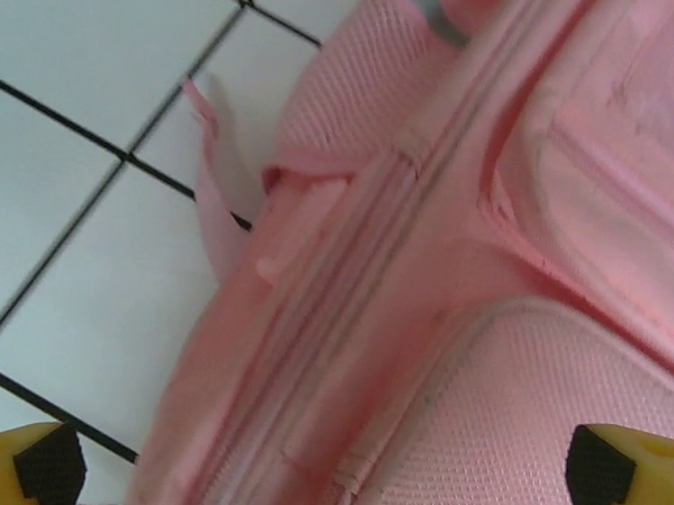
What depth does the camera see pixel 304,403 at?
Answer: 13.0 cm.
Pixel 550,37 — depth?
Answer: 16.9 cm.
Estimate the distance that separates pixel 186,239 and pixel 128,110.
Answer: 6.6 cm.
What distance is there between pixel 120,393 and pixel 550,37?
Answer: 19.6 cm.
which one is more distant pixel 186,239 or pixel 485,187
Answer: Pixel 186,239.
